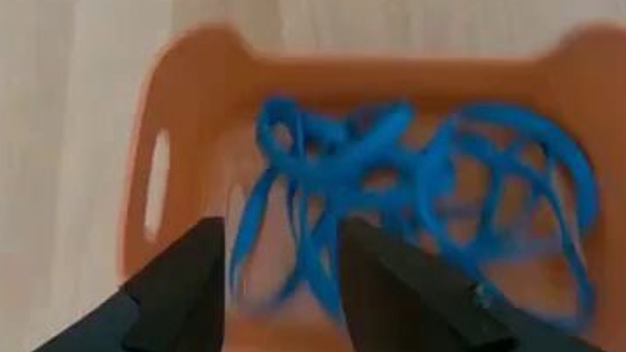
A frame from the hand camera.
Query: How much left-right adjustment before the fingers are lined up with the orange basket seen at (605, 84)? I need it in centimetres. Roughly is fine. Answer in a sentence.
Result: Relative to the jaws, the side-to-side position of the orange basket seen at (605, 84) is 10 centimetres to the right.
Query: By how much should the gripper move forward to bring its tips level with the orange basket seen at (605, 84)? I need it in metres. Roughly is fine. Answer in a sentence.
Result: Along the tool axis, the orange basket seen at (605, 84) sits beyond the tool tip by 0.07 metres.
